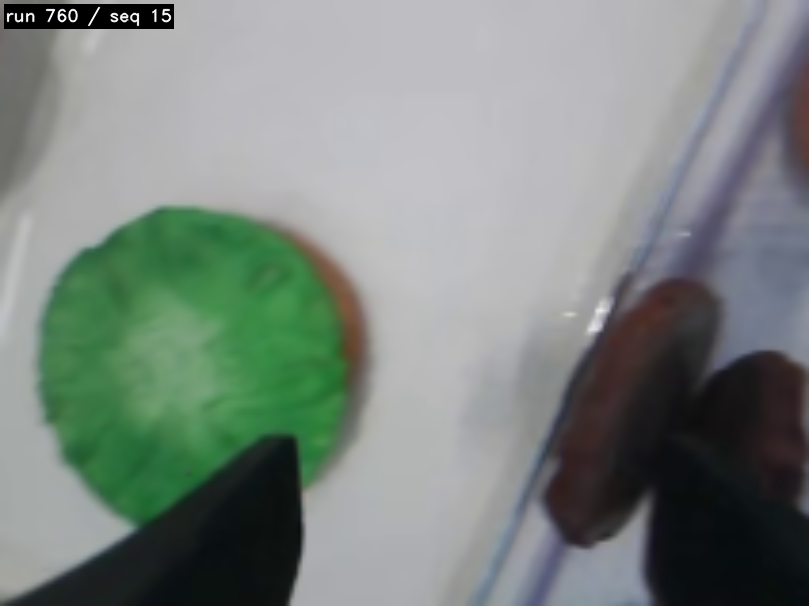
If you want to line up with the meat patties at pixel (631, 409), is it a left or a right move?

Right

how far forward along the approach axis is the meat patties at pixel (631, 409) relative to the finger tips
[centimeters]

8.1 centimeters

